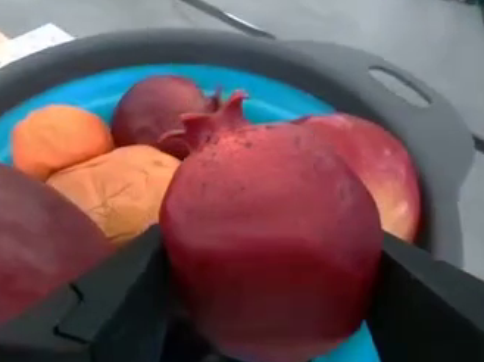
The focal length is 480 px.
Query: Checking: how far is the red fruit at pixel (269, 217) from my camera right now? (Unit: m)
Result: around 0.084 metres
